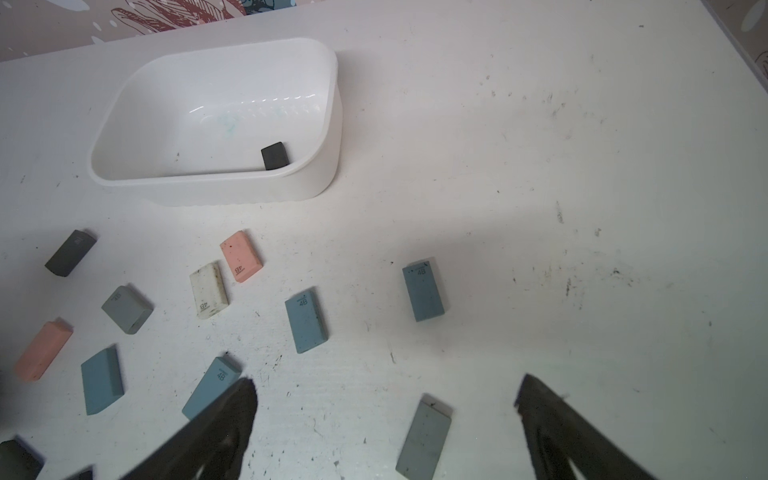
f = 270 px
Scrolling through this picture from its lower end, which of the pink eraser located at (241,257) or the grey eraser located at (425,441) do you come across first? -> The grey eraser
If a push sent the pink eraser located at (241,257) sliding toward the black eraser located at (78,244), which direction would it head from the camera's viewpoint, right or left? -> Left
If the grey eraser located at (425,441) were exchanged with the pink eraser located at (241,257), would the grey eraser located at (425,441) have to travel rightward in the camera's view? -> No
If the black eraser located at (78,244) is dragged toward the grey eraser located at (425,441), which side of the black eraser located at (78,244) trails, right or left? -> Left
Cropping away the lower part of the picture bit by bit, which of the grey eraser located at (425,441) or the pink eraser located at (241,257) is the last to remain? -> The pink eraser
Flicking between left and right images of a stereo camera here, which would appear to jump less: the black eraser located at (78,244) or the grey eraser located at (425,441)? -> The black eraser
